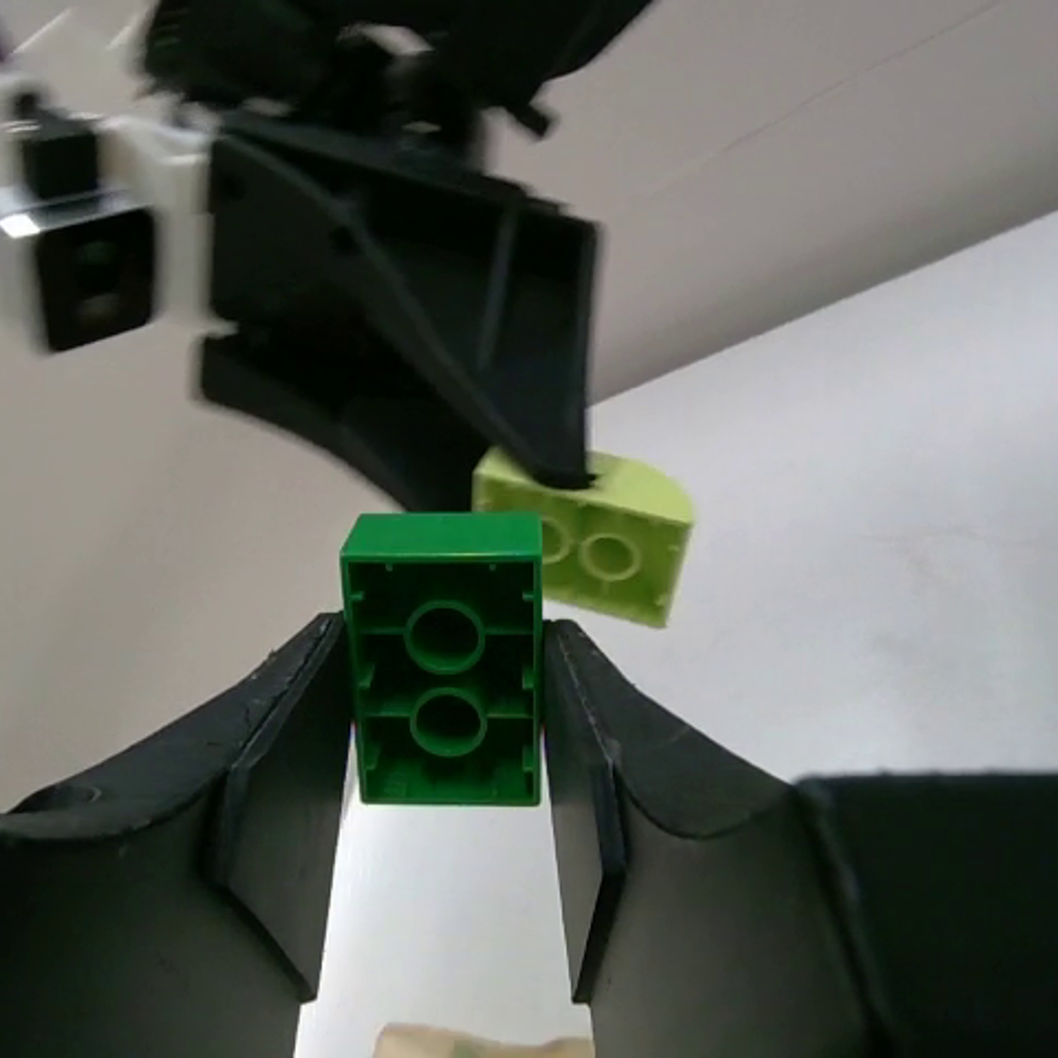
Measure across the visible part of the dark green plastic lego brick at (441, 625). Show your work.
Physical span: about 5.0 cm
Opposite edges: (441, 514), (441, 803)
Span in pixels = 803 - 514 = 289 px
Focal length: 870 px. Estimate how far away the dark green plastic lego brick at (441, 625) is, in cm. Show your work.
Distance = focal length * physical span / span in pixels = 870 * 5.0 / 289 = 15.1 cm
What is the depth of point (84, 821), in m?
0.066
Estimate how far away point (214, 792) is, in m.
0.078
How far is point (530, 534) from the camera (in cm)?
13.7
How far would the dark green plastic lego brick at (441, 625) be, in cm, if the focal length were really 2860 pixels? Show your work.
Distance = focal length * physical span / span in pixels = 2860 * 5.0 / 289 = 49.5 cm
